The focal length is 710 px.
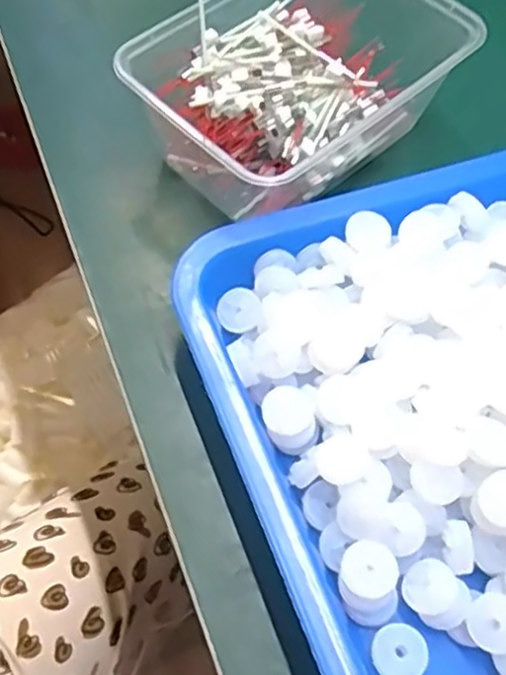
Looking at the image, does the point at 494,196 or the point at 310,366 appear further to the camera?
the point at 494,196

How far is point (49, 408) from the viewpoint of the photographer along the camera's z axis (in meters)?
0.860

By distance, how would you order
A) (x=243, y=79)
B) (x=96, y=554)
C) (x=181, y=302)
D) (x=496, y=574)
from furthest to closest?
(x=96, y=554) → (x=243, y=79) → (x=181, y=302) → (x=496, y=574)

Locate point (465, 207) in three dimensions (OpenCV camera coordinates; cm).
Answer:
(10.5, -6.4, 35.7)

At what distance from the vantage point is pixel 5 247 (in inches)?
47.41

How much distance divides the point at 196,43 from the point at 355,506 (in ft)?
0.824

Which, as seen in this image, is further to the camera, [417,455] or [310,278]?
[310,278]

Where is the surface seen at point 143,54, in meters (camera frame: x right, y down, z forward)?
(-0.055, -0.142, 0.361)

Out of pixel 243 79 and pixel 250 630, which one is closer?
pixel 250 630

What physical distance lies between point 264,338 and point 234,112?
0.124 meters

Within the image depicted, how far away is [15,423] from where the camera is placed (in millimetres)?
864

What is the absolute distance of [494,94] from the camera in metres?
0.596

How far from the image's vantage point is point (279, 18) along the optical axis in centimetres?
40.3

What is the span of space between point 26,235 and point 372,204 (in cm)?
98.4

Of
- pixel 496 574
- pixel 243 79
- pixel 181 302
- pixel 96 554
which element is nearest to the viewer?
pixel 496 574

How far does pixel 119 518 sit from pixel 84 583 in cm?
5.8

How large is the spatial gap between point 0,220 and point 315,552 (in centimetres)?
110.7

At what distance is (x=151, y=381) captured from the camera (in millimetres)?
330

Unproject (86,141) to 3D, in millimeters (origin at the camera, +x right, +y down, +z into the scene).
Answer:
(-96, -113, 411)

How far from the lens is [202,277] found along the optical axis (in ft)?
1.080

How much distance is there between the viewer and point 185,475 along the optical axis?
0.304 m

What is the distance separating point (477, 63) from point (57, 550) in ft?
1.634

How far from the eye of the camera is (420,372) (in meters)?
0.300
